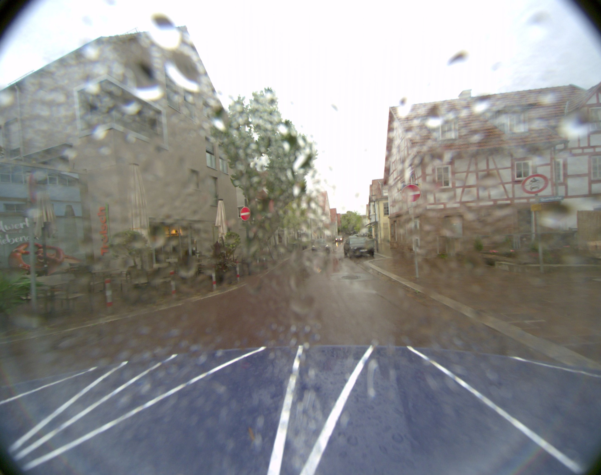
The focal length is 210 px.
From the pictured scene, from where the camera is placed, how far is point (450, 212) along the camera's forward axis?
1149 centimetres

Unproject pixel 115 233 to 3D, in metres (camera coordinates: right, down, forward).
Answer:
(-9.01, -0.31, 10.21)

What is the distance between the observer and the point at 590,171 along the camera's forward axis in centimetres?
1177

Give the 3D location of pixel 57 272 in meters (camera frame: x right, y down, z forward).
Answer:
(-11.34, 1.53, 9.81)

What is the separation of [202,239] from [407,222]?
14.8m

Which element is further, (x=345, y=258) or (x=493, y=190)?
(x=345, y=258)

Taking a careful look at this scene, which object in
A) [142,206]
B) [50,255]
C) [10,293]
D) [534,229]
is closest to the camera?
[10,293]

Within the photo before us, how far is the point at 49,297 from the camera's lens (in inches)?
178

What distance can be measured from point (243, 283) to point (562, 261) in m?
10.8

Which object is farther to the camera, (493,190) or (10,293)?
(493,190)

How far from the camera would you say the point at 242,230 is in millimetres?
24996

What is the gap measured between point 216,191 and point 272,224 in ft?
19.1

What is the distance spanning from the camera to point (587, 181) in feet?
38.7

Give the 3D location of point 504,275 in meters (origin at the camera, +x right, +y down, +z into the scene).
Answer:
(6.67, 1.18, 6.93)

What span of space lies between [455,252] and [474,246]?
8.02 feet

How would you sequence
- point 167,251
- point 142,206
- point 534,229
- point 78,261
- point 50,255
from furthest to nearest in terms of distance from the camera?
point 167,251 > point 534,229 > point 78,261 > point 50,255 > point 142,206

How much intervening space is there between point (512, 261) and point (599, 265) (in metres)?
1.81

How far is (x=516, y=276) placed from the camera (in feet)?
21.6

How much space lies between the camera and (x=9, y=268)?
8723 millimetres

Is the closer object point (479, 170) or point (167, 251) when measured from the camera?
point (479, 170)

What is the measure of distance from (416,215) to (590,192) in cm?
924

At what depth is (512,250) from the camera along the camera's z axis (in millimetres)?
9138

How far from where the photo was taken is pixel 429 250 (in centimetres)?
1166
